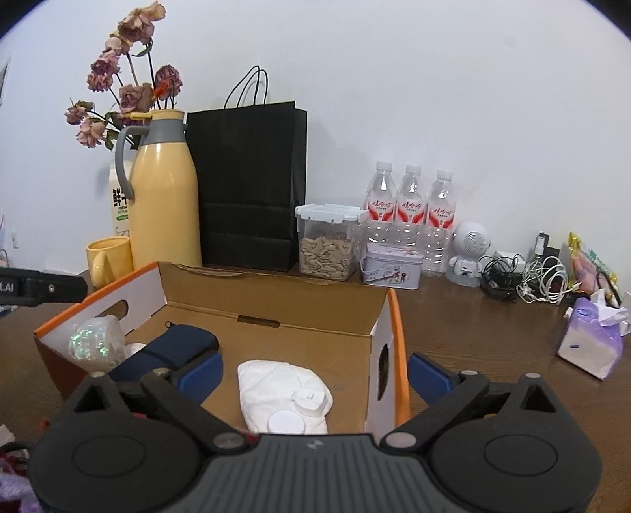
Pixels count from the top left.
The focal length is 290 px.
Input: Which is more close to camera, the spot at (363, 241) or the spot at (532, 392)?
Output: the spot at (532, 392)
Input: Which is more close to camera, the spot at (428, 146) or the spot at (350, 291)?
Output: the spot at (350, 291)
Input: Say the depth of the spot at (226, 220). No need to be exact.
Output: ~56 centimeters
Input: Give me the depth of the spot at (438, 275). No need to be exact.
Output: ~60 centimeters
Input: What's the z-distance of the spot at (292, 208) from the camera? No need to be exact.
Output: ~53 centimeters
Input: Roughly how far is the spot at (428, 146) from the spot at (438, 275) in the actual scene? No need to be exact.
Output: ~28 centimeters
